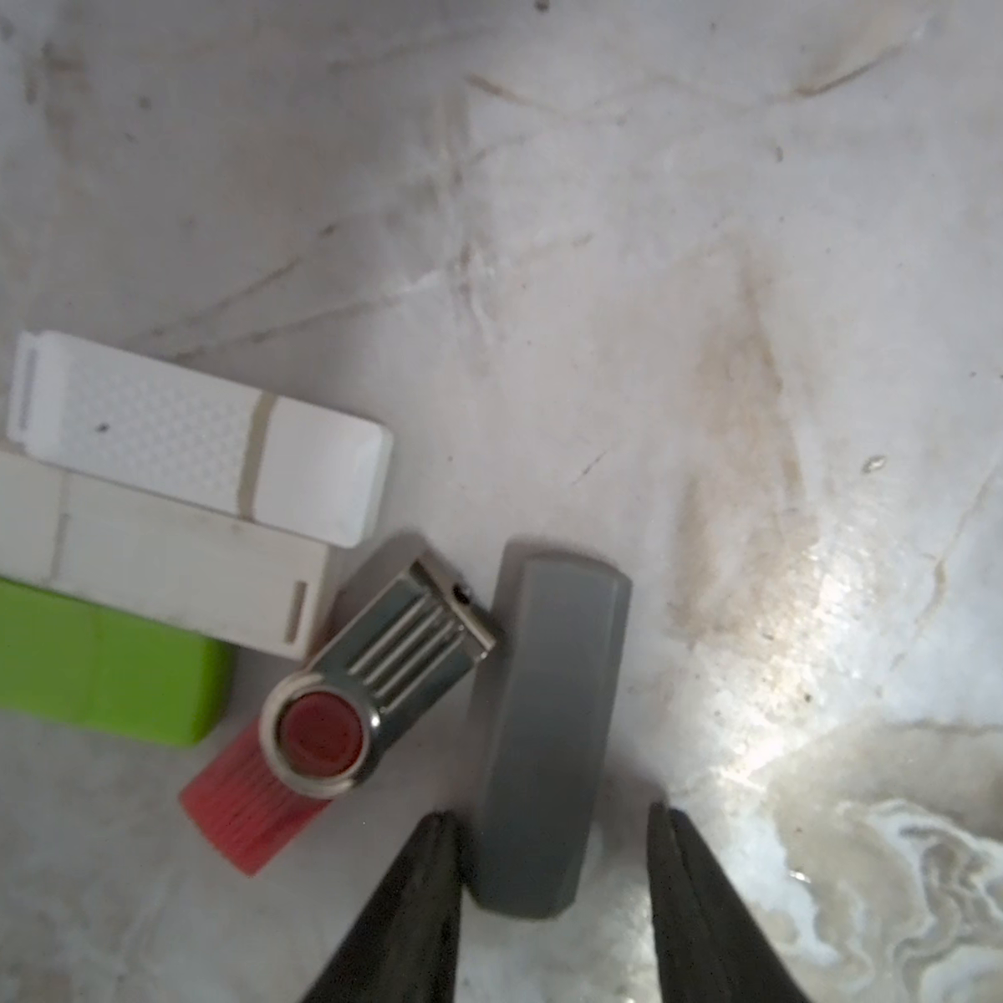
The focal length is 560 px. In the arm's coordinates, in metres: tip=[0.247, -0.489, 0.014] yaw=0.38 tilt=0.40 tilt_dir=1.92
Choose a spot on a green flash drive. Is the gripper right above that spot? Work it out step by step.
Green flash drive: pixel (24, 644)
Going straight down, the gripper lands at: (559, 832)
Gap right in the picture ≈ -0.074 m
Gap up in the picture ≈ 0.035 m
Picture right, in the arm's axes = (cos(yaw), sin(yaw)) = (cos(0.38), sin(0.38)) = (0.929, 0.371)
Picture up, in the arm's axes = (-sin(yaw), cos(yaw)) = (-0.371, 0.929)
Move = gap right × picture right + gap up × picture up = -0.074 × (0.929, 0.371) + 0.035 × (-0.371, 0.929) = (-0.082, 0.005) m
New position = tip + move = (0.247, -0.489) + (-0.082, 0.005) = (0.165, -0.484) m
Length of the move = √((-0.082)² + 0.005²) = 0.082 m
Lined up (within 0.02 m)? 0.082 ≥ 0.02, so no
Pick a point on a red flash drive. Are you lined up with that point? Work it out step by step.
Red flash drive: pixel (252, 808)
Going straight down, the gripper lands at: (559, 832)
Gap right in the picture ≈ -0.045 m
Gap up in the picture ≈ 0.011 m
Picture right, in the arm's axes = (cos(yaw), sin(yaw)) = (cos(0.38), sin(0.38)) = (0.929, 0.371)
Picture up, in the arm's axes = (-sin(yaw), cos(yaw)) = (-0.371, 0.929)
Move = gap right × picture right + gap up × picture up = -0.045 × (0.929, 0.371) + 0.011 × (-0.371, 0.929) = (-0.046, -0.006) m
New position = tip + move = (0.247, -0.489) + (-0.046, -0.006) = (0.201, -0.495) m
Length of the move = √((-0.046)² + (-0.006)²) = 0.046 m
Lined up (within 0.02 m)? 0.046 ≥ 0.02, so no
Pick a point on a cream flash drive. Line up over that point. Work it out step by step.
Cream flash drive: pixel (138, 547)
Going straight down, the gripper lands at: (559, 832)
Gap right in the picture ≈ -0.057 m
Gap up in the picture ≈ 0.048 m
Picture right, in the arm's axes = (cos(yaw), sin(yaw)) = (cos(0.38), sin(0.38)) = (0.929, 0.371)
Picture up, in the arm's axes = (-sin(yaw), cos(yaw)) = (-0.371, 0.929)
Move = gap right × picture right + gap up × picture up = -0.057 × (0.929, 0.371) + 0.048 × (-0.371, 0.929) = (-0.071, 0.023) m
New position = tip + move = (0.247, -0.489) + (-0.071, 0.023) = (0.176, -0.466) m
Length of the move = √((-0.071)² + 0.023²) = 0.075 m
Lined up before moving (within 0.02 m)? 0.075 ≥ 0.02, so no
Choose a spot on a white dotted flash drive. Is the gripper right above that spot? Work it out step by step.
White dotted flash drive: pixel (180, 425)
Going straight down, the gripper lands at: (559, 832)
Gap right in the picture ≈ -0.051 m
Gap up in the picture ≈ 0.063 m
Picture right, in the arm's axes = (cos(yaw), sin(yaw)) = (cos(0.38), sin(0.38)) = (0.929, 0.371)
Picture up, in the arm's axes = (-sin(yaw), cos(yaw)) = (-0.371, 0.929)
Move = gap right × picture right + gap up × picture up = -0.051 × (0.929, 0.371) + 0.063 × (-0.371, 0.929) = (-0.071, 0.040) m
New position = tip + move = (0.247, -0.489) + (-0.071, 0.040) = (0.176, -0.449) m
Length of the move = √((-0.071)² + 0.040²) = 0.081 m
Lined up (within 0.02 m)? 0.081 ≥ 0.02, so no
